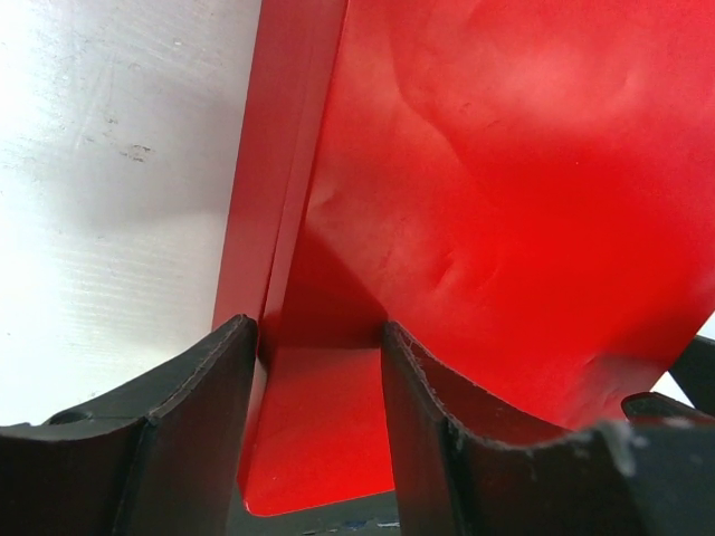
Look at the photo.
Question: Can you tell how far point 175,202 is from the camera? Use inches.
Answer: I'd say 6.9 in.

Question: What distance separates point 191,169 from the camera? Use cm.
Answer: About 17.0 cm.

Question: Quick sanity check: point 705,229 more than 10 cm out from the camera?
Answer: yes

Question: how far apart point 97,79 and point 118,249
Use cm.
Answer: Best guess: 6.1 cm.

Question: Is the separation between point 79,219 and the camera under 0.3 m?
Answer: yes

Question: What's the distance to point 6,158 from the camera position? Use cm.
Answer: It's roughly 14.5 cm from the lens.

